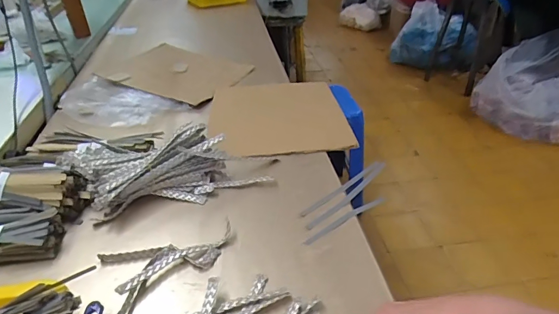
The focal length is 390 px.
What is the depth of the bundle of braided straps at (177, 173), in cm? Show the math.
Opposite edges: (57, 159), (271, 179)
True size ≈ 33.0 cm
Size in pixels = √((271 - 57)² + (179 - 159)²) = 215 px
Distance = focal length · true size / size in pixels = 390 · 33.0 / 215 = 59.9 cm
